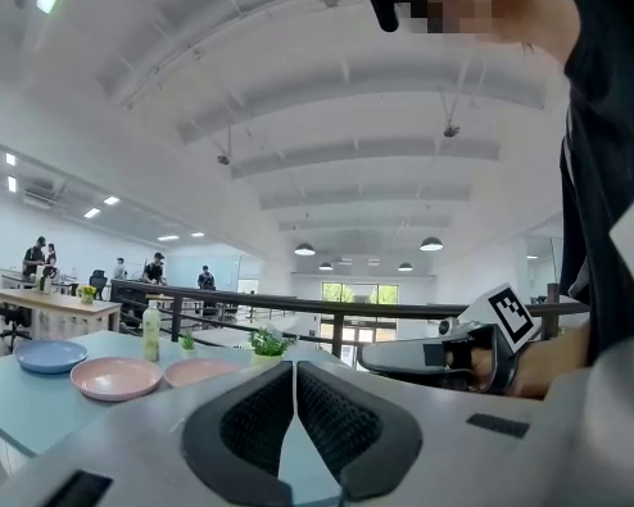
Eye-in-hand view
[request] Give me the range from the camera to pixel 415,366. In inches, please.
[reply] ~5.4 inches
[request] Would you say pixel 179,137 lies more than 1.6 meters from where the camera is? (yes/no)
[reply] Yes
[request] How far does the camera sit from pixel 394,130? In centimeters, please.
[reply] ~299.4 centimeters
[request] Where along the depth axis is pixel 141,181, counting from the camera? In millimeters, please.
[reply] ~2130 millimeters
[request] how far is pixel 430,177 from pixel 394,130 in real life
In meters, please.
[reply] ~1.548 meters
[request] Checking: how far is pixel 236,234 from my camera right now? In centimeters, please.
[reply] ~455.9 centimeters
